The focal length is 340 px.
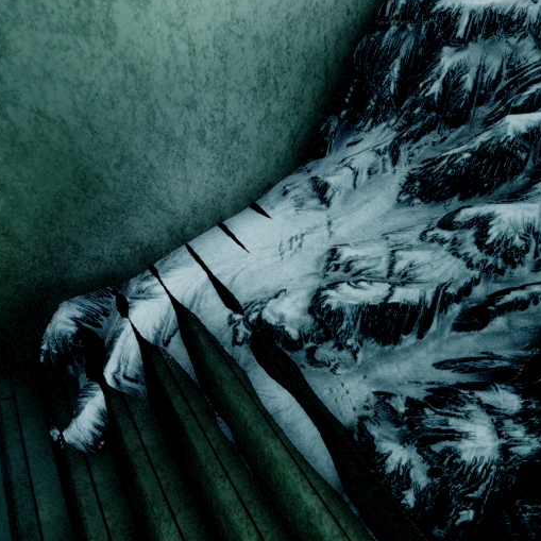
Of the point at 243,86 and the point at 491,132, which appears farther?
the point at 243,86

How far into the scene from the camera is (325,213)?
1.63 m

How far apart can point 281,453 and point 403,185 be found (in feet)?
3.86

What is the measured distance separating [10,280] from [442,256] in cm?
166

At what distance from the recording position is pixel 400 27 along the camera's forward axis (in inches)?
64.4

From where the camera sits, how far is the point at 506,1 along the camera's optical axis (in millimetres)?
1482

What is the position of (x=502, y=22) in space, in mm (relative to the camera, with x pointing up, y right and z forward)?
(977, 918, 1472)

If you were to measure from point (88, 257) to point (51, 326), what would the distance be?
1.17 ft

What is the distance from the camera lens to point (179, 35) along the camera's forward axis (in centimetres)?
123

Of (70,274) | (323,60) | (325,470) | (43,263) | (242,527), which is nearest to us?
(242,527)

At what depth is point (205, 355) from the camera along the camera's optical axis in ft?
4.47

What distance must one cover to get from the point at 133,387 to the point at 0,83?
3.70 feet

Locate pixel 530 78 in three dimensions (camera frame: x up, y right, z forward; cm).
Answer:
(72, 98, 139)

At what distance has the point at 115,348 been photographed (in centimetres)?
145

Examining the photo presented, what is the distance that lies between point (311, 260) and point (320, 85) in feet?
2.85

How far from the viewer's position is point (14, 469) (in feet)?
3.92

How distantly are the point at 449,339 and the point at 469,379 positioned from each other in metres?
0.15

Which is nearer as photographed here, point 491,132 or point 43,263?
point 491,132

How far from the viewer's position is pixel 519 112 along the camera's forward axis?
1.36m

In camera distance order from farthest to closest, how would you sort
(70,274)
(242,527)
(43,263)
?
1. (70,274)
2. (43,263)
3. (242,527)

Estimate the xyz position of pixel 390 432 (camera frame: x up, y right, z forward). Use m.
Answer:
(-0.50, 0.37, 1.03)

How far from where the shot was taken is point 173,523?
1.03 metres
